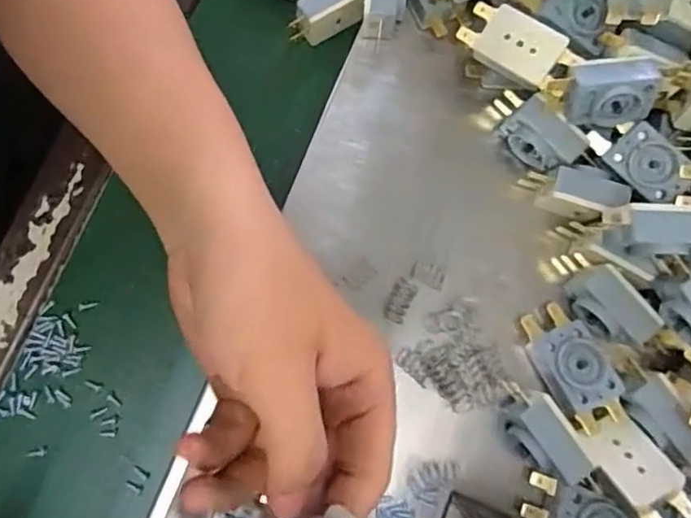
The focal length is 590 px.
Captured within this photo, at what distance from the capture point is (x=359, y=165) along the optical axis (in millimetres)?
317

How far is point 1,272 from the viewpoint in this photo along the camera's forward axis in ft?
1.037

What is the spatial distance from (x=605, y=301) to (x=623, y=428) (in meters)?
0.057

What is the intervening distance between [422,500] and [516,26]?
0.233m

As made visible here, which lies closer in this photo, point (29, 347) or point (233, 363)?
point (233, 363)

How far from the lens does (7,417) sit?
0.313 meters

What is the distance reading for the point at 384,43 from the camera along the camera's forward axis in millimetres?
326

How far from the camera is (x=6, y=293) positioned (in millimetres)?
316

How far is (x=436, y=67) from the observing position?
33.0 cm

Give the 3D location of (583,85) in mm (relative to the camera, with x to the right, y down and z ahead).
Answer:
(110, -83, 282)

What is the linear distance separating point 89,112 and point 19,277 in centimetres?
10.6

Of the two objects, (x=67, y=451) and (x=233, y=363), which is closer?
(x=233, y=363)

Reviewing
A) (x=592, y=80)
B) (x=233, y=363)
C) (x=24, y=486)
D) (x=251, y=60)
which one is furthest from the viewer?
(x=251, y=60)

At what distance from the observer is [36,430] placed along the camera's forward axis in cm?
31.4

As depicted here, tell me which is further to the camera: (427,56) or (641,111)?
(427,56)

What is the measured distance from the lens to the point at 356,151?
0.317 metres

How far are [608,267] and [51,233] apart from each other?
0.292 m

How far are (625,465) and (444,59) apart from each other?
21.6cm

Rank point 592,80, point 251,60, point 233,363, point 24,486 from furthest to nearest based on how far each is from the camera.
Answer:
1. point 251,60
2. point 24,486
3. point 592,80
4. point 233,363

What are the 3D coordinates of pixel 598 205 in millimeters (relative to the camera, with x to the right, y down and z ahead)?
(121, -28, 300)

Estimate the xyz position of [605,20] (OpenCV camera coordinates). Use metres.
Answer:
(0.129, -0.121, 0.298)

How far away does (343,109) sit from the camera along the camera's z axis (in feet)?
1.039

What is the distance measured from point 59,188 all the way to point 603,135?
297 millimetres
